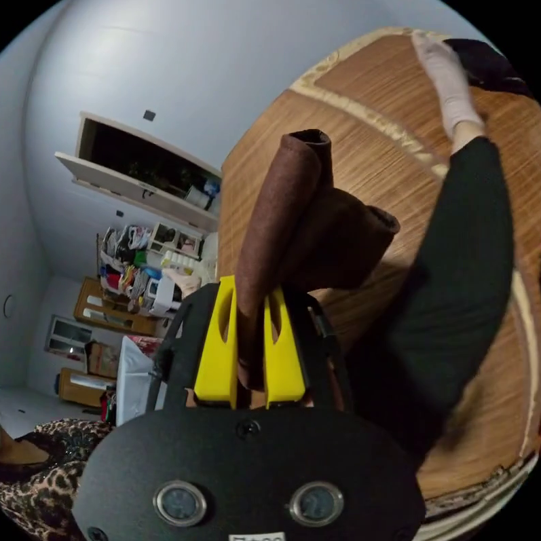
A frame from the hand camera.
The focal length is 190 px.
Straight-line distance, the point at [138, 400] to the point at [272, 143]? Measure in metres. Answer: 1.86 m.
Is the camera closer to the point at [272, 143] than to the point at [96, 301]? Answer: Yes.
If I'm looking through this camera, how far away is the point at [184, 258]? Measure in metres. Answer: 3.01 m.
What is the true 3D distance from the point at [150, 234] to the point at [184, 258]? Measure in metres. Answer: 0.73 m.
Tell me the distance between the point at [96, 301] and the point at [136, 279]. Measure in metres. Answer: 2.66 m.
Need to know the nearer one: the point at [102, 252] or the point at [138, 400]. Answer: The point at [138, 400].
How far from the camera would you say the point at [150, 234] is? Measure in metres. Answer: 2.74 m.
